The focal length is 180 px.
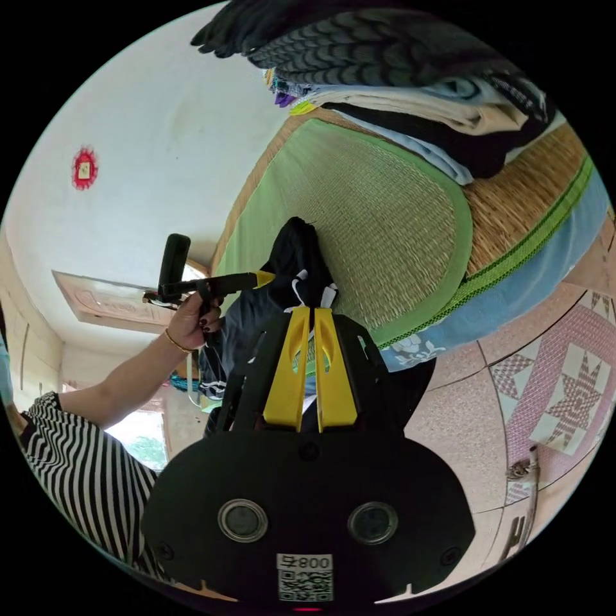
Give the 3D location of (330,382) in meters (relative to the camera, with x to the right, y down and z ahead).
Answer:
(0.009, 0.029, 0.072)

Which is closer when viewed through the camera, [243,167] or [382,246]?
[382,246]

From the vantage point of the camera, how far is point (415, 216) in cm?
12.7

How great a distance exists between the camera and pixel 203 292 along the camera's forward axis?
0.213 meters

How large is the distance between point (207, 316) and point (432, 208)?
29.5 cm

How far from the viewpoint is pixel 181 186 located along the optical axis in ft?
1.778

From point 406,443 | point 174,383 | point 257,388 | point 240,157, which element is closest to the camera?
point 406,443

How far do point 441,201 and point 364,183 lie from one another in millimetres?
100

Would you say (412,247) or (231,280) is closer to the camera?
(412,247)

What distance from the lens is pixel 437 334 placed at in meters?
0.127

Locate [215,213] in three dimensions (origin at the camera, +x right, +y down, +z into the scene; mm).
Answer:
(-456, -483, 720)

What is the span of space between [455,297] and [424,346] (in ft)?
0.186

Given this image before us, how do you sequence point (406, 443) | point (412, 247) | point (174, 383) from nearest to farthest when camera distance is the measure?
point (406, 443)
point (412, 247)
point (174, 383)

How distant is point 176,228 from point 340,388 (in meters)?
1.055

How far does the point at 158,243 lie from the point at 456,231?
1.191 metres

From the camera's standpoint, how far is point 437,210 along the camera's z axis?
111mm

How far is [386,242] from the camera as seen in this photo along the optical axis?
5.87 inches

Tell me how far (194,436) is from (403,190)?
10.335ft

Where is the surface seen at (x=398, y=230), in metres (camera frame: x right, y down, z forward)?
(0.080, -0.074, 0.140)

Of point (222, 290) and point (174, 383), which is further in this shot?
point (174, 383)

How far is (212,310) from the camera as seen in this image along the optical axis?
24.0 cm

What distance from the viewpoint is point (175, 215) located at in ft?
2.127

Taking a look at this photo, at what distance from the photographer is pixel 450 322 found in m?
0.116
